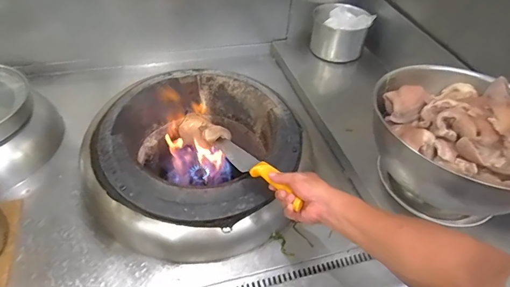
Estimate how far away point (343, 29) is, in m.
1.153
